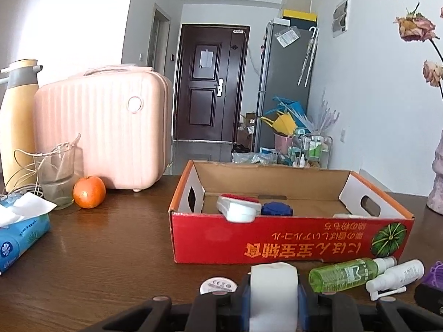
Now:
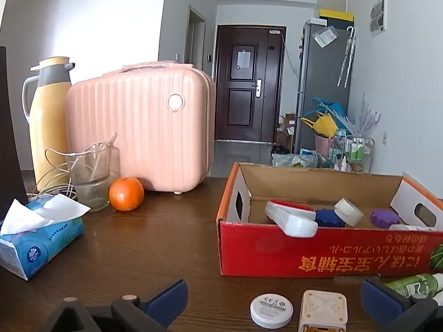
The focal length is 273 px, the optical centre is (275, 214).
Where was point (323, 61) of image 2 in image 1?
[285, 61]
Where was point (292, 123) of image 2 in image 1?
[252, 122]
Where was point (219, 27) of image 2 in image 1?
[184, 26]
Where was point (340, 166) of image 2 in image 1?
[298, 164]
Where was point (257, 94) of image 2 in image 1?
[219, 93]
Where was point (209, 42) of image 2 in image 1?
[173, 41]
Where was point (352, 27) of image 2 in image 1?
[315, 27]
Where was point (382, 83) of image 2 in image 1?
[341, 82]
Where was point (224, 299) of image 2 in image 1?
[177, 283]
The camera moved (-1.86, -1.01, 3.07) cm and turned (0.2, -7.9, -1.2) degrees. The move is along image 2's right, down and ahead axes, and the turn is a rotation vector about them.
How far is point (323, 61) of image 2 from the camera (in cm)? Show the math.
In image 1: (285, 61)
Lens distortion: too large to triangulate
Depth ≈ 259.7 cm
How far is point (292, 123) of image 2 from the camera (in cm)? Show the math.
In image 1: (252, 122)
Lens distortion: small
With the camera's turn undone = (252, 122) rotated by (-0.2, 7.9, 1.2) degrees = (292, 123)
Parallax in x = 292 - 292 = 0 px, too small to triangulate
Depth ≈ 365.5 cm
